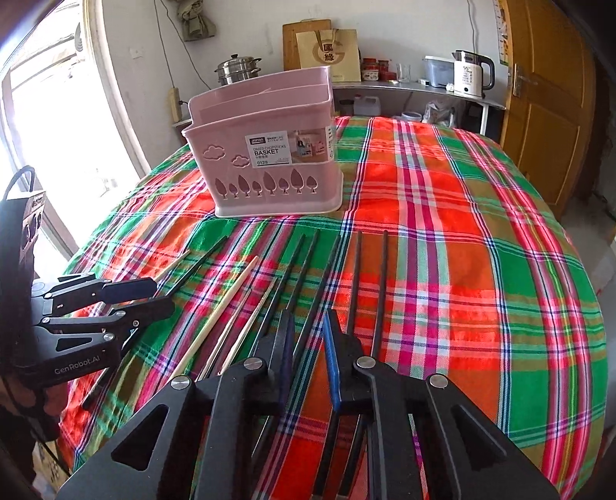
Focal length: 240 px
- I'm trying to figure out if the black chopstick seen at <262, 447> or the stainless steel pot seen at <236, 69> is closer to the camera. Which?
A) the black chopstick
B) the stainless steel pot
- A) the black chopstick
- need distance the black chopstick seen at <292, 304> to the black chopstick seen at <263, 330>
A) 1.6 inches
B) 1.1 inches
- B) 1.1 inches
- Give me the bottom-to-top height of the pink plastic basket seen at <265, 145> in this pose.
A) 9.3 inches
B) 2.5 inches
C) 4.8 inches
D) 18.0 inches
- C) 4.8 inches
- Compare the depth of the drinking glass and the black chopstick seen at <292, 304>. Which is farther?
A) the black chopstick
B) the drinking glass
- B) the drinking glass
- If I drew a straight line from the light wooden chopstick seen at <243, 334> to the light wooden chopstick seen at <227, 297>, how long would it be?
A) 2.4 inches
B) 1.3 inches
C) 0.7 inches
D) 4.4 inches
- B) 1.3 inches
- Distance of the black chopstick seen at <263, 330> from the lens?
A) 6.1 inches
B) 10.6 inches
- A) 6.1 inches
